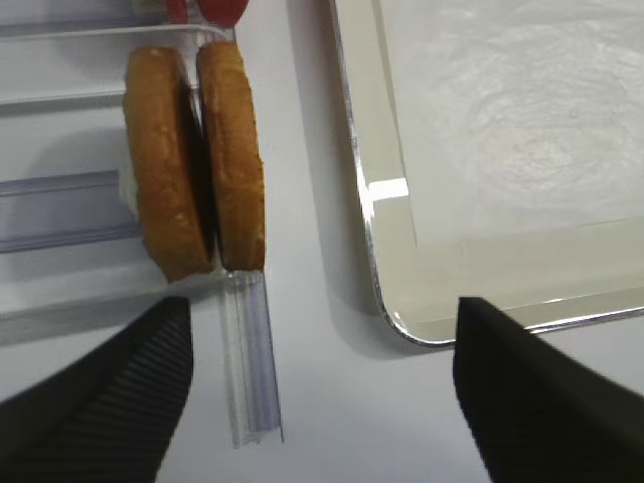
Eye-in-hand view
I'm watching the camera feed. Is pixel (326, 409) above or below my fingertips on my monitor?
Below

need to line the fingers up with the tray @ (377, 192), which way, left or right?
Right

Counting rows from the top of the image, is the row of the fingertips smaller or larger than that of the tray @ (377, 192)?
Larger

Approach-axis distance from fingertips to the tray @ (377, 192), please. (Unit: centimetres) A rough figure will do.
16 centimeters

